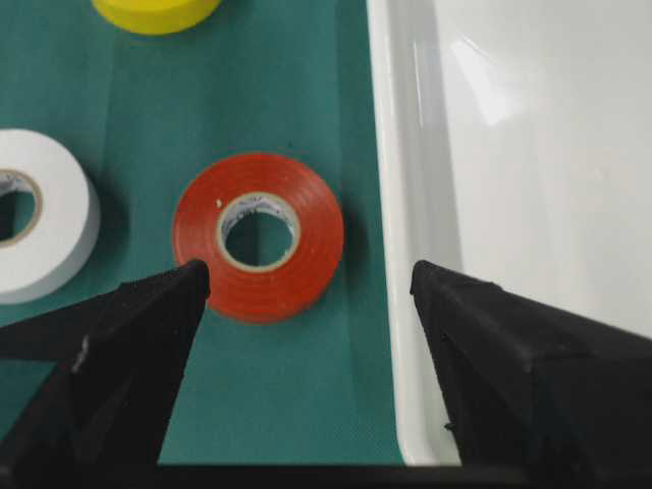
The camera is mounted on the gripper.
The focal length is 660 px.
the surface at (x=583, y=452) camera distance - 7.8 cm
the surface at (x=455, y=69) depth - 33.7 cm
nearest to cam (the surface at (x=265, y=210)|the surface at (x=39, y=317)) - the surface at (x=39, y=317)
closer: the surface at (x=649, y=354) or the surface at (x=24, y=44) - the surface at (x=649, y=354)
